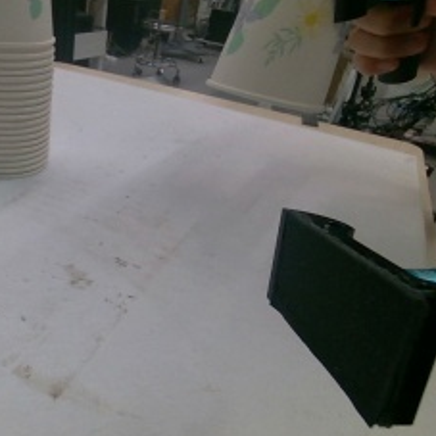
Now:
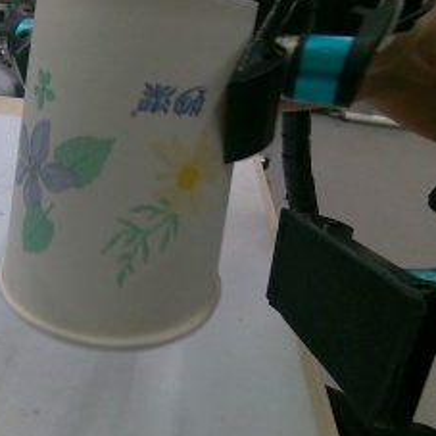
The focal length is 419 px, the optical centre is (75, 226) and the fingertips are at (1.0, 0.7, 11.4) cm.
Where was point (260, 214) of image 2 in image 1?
[411, 189]
